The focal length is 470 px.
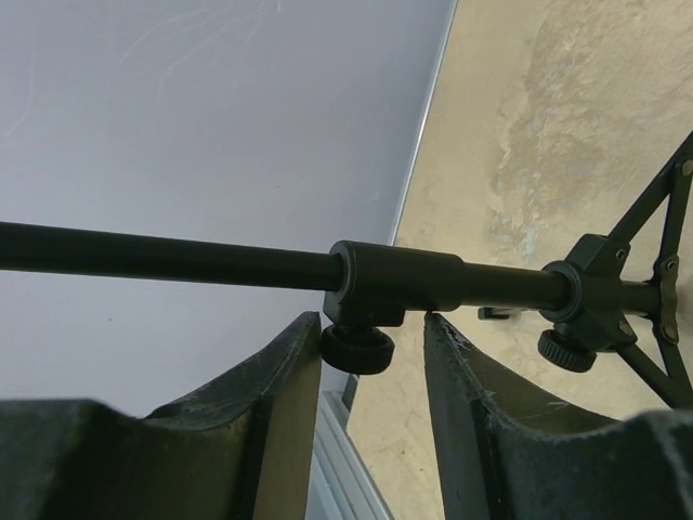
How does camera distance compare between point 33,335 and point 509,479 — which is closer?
point 509,479

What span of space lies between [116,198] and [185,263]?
32.9 centimetres

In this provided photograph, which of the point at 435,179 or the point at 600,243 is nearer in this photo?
the point at 600,243

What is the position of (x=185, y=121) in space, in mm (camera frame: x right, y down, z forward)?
(-131, -113, 396)

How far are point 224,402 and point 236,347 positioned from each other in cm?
42.3

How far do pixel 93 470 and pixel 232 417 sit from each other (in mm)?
31

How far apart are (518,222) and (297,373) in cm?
22.4

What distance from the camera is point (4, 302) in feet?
1.31

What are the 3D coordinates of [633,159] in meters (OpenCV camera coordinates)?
(0.139, -0.048, 0.217)

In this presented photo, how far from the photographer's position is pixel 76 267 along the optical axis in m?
0.10

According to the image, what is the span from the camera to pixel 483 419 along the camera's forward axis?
7.6cm

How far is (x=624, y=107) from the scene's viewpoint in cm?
22.5

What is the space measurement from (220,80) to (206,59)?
0.061ft

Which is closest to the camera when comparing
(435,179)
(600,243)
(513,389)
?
(513,389)

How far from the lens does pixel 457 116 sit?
13.91 inches

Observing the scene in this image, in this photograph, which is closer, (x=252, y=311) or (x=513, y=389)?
(x=513, y=389)

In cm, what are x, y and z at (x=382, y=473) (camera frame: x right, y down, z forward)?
(3.2, 18.7, 40.7)

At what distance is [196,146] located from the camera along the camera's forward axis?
0.41 metres

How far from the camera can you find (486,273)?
150 mm

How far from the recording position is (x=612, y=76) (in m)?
0.23

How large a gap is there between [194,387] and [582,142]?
0.42 meters

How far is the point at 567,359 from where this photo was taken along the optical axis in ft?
0.56

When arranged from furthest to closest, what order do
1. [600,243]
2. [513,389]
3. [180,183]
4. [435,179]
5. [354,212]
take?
[354,212], [180,183], [435,179], [600,243], [513,389]
